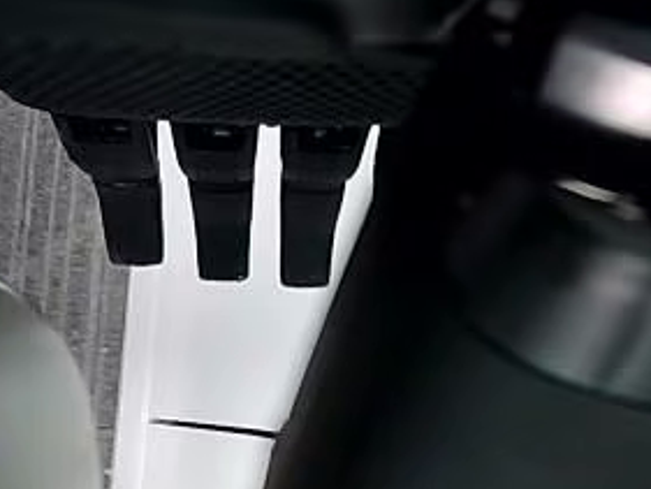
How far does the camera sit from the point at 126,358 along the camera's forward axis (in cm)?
60.1

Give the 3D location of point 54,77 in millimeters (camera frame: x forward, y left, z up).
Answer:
(74, 29, 18)

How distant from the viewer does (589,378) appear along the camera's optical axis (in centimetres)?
3.8

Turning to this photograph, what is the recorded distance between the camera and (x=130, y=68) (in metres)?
0.071

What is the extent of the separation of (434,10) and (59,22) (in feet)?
0.102

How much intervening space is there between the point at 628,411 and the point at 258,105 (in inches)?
2.13

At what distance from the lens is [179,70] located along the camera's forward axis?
2.82 inches

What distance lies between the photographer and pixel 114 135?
0.118 meters

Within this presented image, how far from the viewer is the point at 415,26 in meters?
0.057

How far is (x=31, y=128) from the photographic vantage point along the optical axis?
611 mm

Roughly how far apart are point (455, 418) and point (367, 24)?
0.105 feet

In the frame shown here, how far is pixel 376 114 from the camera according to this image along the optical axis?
0.261 ft

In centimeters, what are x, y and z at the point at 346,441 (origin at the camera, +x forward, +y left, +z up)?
(4.4, -0.1, -1.3)

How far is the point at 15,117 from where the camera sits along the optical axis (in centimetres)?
60.7

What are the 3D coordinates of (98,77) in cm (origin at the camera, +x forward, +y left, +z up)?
(7.4, 2.4, 1.7)
